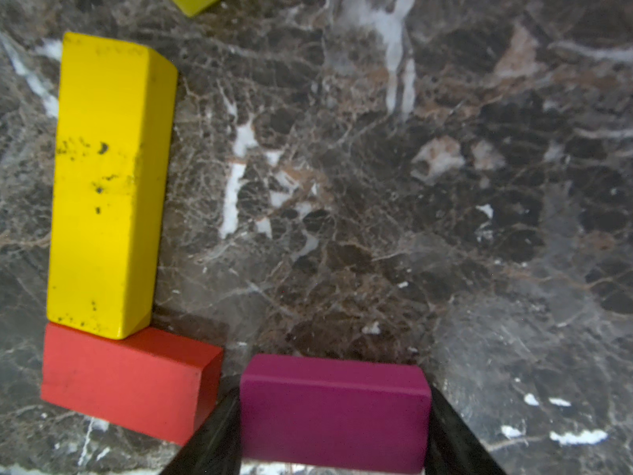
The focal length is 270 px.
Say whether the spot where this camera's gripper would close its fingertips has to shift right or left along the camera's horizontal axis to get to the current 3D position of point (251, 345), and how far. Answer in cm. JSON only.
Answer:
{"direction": "left", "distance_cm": 3.1}

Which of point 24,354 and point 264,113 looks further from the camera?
point 24,354

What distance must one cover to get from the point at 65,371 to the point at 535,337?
0.166 m

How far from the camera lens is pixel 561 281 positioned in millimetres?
84

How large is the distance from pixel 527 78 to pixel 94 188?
142 mm

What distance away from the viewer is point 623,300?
81 mm

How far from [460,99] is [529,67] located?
0.021 m

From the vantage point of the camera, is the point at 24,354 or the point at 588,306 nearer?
the point at 588,306

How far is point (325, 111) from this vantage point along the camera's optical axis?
0.091 meters

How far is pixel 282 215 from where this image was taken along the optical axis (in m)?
0.097

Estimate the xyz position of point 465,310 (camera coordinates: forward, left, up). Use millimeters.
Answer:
(90, -52, -24)

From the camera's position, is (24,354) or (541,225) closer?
(541,225)

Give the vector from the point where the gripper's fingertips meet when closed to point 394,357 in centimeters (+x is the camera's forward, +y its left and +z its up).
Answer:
(0.1, -2.3, 1.2)

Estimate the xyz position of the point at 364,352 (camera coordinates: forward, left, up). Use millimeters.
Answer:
(97, -18, -40)

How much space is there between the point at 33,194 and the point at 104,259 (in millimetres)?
51

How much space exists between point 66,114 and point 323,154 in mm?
83

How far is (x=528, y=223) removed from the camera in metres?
0.084

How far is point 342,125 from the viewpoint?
0.091 m

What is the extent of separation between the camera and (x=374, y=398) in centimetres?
8.0

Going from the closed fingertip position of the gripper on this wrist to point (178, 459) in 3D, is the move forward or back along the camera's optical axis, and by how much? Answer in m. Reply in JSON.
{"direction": "back", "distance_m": 0.031}

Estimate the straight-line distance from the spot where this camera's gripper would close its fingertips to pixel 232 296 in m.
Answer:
0.050

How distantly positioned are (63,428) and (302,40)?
0.178 metres

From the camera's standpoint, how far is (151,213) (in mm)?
98

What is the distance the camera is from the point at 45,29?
10.5 cm

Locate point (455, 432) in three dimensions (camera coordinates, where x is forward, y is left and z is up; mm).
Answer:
(67, -37, -48)
